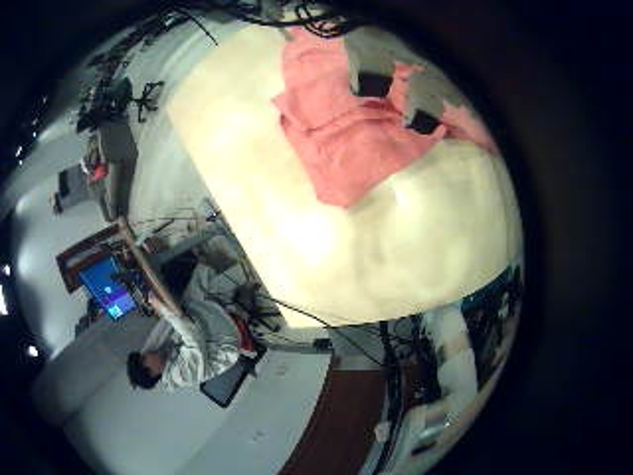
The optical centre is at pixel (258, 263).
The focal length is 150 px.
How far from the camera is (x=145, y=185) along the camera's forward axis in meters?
1.81

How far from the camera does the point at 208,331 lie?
36.86 inches

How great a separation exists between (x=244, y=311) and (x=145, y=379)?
4.361ft

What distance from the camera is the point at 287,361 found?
159.1 cm

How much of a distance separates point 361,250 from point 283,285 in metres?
0.19

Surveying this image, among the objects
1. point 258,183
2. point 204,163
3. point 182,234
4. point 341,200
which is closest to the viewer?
point 341,200

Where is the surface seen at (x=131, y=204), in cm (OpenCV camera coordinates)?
(-276.1, -127.4, 243.4)

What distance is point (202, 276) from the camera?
42.12 inches

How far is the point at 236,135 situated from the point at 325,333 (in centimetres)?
173.5

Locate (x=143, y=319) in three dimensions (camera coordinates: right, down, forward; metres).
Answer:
(-1.418, 0.693, 1.456)

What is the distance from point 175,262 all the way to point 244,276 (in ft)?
2.54

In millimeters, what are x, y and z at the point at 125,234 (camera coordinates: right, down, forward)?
(-835, -181, 717)

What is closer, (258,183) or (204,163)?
(258,183)

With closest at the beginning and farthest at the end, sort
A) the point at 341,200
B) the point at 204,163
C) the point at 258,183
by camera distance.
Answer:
the point at 341,200 < the point at 258,183 < the point at 204,163

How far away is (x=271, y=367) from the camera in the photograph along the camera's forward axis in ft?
5.29

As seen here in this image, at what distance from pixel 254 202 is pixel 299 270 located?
0.557 feet

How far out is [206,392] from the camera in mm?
1053

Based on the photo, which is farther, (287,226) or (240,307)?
(240,307)

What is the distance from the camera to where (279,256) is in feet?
1.05

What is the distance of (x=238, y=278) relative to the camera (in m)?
1.29

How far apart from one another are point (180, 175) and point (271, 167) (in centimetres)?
163.5

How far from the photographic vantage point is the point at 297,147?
0.16m

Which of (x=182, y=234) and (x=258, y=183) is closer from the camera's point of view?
(x=258, y=183)
